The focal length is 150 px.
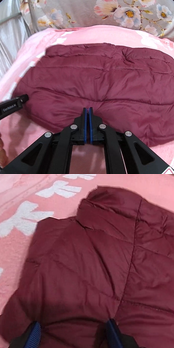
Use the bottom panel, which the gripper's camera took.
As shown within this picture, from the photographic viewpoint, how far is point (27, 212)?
0.908 feet

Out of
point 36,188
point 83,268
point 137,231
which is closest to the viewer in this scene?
point 83,268

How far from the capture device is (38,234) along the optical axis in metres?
0.187

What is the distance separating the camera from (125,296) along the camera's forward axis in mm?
128

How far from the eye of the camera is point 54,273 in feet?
0.439

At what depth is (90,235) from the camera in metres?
0.171

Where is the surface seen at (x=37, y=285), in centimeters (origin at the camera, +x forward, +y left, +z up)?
(12.7, 4.3, -2.1)

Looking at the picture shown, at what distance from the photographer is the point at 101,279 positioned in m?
0.135

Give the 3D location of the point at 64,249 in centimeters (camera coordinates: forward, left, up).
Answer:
(15.2, 2.2, 1.2)

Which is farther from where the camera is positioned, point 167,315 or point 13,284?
point 13,284

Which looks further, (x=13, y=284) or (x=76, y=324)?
(x=13, y=284)

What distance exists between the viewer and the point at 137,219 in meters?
0.207

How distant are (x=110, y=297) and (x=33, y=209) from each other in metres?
0.247

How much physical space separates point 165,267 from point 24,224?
0.760ft

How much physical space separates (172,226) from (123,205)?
0.088 m

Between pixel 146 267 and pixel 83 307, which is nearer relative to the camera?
pixel 83 307

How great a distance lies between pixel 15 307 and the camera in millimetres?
120

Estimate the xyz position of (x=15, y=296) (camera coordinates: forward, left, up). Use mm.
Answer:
(125, 65, -31)

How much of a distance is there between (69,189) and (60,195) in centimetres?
4.0

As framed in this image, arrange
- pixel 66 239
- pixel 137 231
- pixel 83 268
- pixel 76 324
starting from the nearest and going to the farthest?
pixel 76 324 → pixel 83 268 → pixel 66 239 → pixel 137 231

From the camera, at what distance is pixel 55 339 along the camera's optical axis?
11.0 centimetres

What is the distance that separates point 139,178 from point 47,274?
48.4 centimetres

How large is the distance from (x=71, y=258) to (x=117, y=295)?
0.056 metres
